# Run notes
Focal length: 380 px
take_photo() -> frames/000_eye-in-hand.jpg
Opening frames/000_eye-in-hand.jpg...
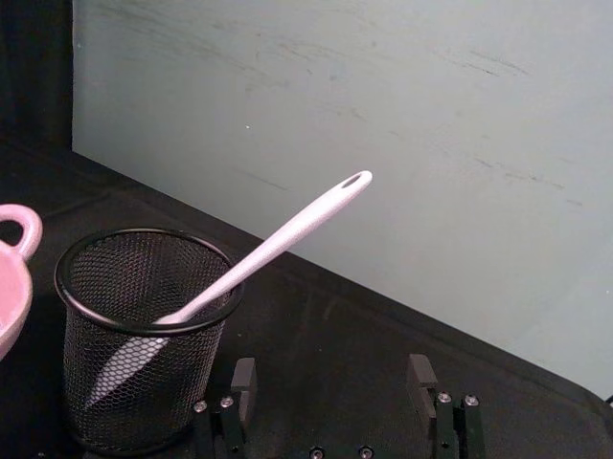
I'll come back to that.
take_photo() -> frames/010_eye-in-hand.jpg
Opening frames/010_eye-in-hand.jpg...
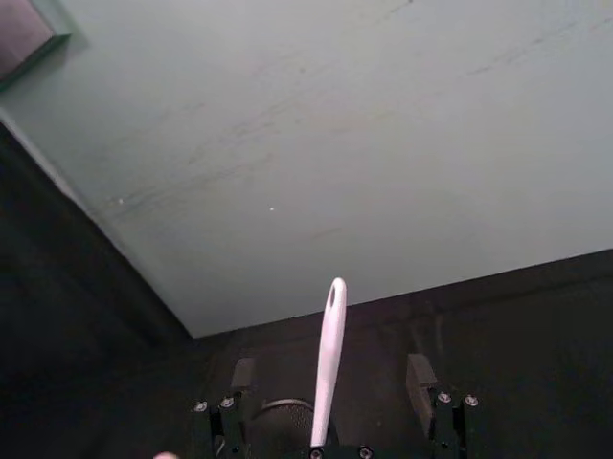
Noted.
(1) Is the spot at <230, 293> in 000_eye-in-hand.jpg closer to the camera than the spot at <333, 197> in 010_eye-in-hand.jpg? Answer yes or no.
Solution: yes
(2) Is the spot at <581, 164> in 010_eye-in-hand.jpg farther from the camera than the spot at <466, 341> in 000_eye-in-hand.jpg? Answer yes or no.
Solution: yes
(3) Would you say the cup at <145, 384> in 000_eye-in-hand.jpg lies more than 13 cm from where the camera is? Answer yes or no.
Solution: yes
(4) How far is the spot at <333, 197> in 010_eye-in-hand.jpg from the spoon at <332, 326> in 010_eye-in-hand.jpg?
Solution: 53.9 cm
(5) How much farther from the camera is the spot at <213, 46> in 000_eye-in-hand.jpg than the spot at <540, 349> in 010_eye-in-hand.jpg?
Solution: 38.0 cm
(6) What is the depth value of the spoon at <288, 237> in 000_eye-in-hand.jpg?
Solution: 19.0 cm
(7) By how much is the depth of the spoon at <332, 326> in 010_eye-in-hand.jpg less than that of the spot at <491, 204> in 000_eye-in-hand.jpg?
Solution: 44.9 cm
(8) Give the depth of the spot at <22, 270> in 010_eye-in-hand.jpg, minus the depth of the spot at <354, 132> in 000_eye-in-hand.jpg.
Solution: 11.3 cm
